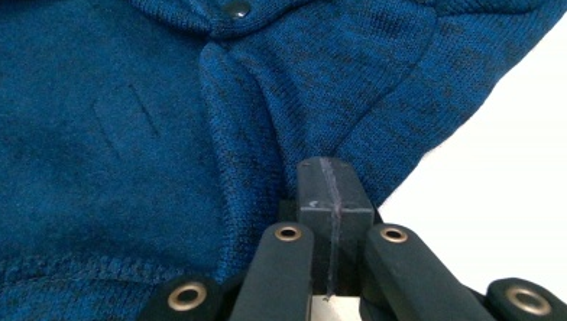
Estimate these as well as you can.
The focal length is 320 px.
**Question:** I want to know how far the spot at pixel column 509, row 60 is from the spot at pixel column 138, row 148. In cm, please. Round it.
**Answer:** 13 cm.

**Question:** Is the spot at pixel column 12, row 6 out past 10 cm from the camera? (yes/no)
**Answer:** Yes.

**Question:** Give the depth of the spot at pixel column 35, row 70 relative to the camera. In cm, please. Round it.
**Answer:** 13 cm.

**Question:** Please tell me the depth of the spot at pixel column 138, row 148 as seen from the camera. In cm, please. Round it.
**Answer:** 11 cm.

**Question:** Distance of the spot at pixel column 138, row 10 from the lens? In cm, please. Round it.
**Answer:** 15 cm.

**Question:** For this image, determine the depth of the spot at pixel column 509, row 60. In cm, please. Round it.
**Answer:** 11 cm.

